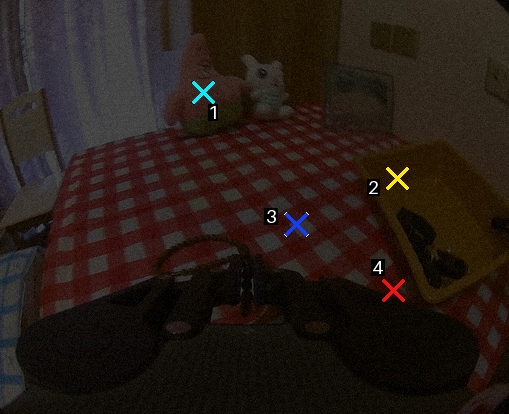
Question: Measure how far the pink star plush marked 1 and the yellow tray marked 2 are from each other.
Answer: About 42 centimeters.

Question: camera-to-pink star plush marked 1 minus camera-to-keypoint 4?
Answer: About 24 centimeters.

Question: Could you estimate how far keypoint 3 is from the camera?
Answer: About 32 centimeters.

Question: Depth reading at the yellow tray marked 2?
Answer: About 36 centimeters.

